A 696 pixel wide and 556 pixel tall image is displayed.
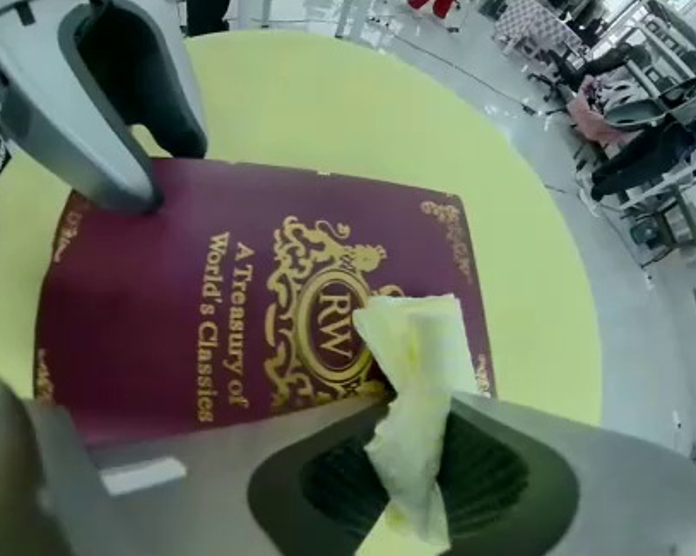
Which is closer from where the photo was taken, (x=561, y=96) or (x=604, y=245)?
(x=604, y=245)

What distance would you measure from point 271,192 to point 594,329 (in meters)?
0.321

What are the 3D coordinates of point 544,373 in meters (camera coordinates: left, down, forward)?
(-0.160, 0.086, 0.169)

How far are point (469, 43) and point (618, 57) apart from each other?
1.599 m

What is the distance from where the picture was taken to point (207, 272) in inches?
4.30

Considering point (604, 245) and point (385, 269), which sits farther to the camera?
point (604, 245)

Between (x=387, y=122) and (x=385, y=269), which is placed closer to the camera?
(x=385, y=269)

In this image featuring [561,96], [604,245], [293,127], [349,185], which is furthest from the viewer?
[561,96]

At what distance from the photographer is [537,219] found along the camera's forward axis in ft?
0.717

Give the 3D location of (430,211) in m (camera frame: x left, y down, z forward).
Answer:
(-0.046, -0.039, 0.139)

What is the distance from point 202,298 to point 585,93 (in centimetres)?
294.4

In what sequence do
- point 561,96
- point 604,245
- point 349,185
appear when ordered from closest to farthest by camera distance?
point 349,185, point 604,245, point 561,96

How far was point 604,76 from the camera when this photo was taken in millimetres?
1347

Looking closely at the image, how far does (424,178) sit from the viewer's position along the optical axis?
20.2 cm

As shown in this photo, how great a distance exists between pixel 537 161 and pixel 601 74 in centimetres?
165.6

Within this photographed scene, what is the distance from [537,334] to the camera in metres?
0.179

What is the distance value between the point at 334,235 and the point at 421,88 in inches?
9.65

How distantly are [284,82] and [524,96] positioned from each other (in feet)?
9.114

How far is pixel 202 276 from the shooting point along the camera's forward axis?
10.9 centimetres

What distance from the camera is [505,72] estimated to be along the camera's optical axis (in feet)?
6.036

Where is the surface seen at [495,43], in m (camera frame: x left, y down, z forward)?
(-1.627, -2.960, 2.119)

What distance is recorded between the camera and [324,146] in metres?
0.193

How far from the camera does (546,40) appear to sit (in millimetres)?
1767
